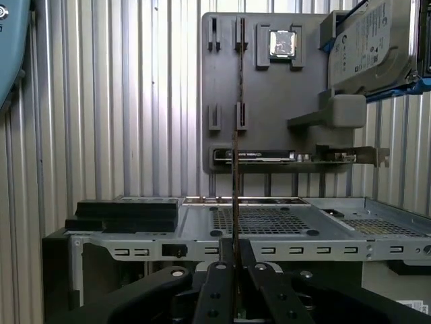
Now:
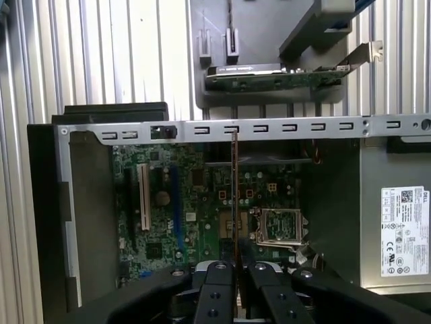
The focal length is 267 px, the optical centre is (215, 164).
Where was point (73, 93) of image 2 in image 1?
[82, 154]
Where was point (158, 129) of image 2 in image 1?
[169, 248]
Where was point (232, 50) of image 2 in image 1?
[242, 124]
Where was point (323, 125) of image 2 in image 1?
[329, 248]
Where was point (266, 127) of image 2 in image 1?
[273, 249]
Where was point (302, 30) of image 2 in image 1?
[312, 122]
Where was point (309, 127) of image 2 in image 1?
[315, 250]
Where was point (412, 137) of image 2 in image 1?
[414, 261]
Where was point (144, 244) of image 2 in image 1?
hidden
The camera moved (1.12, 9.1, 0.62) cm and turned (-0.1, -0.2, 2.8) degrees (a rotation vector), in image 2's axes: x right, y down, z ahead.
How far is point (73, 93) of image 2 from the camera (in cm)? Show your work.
Match in image 1: (82, 154)
Lens distortion: small
Corrected for the turn = (82, 154) rotated by (0.1, 0.2, -2.8) degrees = (83, 160)
Shift in y = 160 - 93 = 67 px
Pixels from centre = 160 - 164 = -4 px
Depth = (focal length * move down - pixels from centre * move ahead) / shift = (267 * 9.1 - (-4) * 0.62) / 67 = (2429.7 - (-2.48)) / 67 = 2432.18 / 67 = 36.3 cm
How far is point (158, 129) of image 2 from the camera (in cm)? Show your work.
Match in image 1: (169, 248)
Lens distortion: small
Corrected for the turn = (169, 248) rotated by (0.1, 0.2, -2.8) degrees = (174, 250)
Shift in y = 250 - 129 = 121 px
Pixels from centre = 250 - 164 = 86 px
Depth = (focal length * move down - pixels from centre * move ahead) / shift = (267 * 9.1 - 86 * 0.62) / 121 = (2429.7 - 53.32) / 121 = 2376.38 / 121 = 19.6 cm
